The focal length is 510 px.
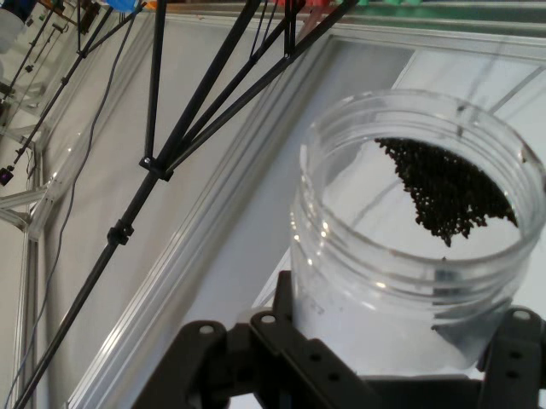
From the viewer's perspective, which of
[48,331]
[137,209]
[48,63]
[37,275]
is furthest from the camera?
[48,63]

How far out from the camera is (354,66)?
1044 mm

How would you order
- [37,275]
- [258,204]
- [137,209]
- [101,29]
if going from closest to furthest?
[137,209] < [258,204] < [37,275] < [101,29]

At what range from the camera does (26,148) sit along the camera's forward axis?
432.7cm

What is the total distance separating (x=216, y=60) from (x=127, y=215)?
329mm

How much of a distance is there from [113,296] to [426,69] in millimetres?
1190

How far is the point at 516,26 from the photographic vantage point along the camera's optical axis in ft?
2.11

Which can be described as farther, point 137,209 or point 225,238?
point 225,238

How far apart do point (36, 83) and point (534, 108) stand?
4478 millimetres

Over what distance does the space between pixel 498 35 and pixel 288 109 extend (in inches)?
21.32

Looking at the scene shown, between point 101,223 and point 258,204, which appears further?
point 101,223

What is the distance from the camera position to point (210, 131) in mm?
903

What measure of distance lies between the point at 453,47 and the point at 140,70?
230.1 centimetres

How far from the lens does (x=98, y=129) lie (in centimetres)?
298.0

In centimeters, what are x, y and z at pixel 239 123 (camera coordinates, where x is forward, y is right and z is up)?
(131.2, -8.5, 20.7)

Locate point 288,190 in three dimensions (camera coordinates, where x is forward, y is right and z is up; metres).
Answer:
(1.044, 0.032, 0.030)

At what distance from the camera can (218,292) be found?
1102 mm

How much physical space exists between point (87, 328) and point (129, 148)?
2.992 ft

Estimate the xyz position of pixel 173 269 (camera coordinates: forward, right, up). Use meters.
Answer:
(1.214, -0.233, -0.152)

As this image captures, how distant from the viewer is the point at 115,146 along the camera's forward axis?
253.6cm

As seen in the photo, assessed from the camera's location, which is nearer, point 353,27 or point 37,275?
point 353,27

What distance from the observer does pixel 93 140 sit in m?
2.98

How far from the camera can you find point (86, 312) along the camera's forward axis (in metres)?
1.77
